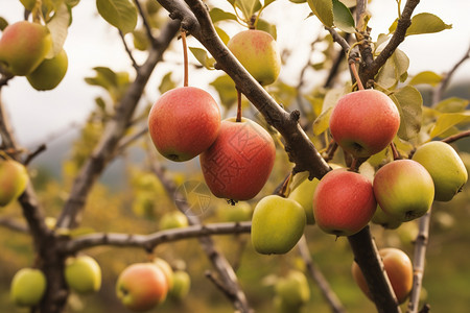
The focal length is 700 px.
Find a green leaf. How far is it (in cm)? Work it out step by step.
Position in the image: (408, 111)
Edge pixels: (407, 86), (409, 138)
Apparent span = sqrt((409 - 407)^2 + (138 - 86)^2) = 52 px
Physical span ≈ 4.8 cm
Depth = focal length * physical span / apparent span = 700 * 4.8 / 52 = 64.6 cm
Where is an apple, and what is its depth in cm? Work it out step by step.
Position in the image: (238, 160)
Edge pixels: (222, 197), (254, 122)
Apparent span = sqrt((254 - 222)^2 + (197 - 122)^2) = 82 px
Physical span ≈ 7.0 cm
Depth = focal length * physical span / apparent span = 700 * 7.0 / 82 = 59.8 cm
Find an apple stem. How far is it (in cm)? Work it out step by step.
Position in the image: (185, 57)
Edge pixels: (182, 28), (186, 86)
Apparent span = sqrt((186 - 182)^2 + (86 - 28)^2) = 58 px
Physical span ≈ 4.8 cm
Depth = focal length * physical span / apparent span = 700 * 4.8 / 58 = 57.9 cm
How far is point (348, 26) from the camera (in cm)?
63.2
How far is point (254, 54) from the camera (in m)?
0.647
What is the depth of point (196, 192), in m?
0.705
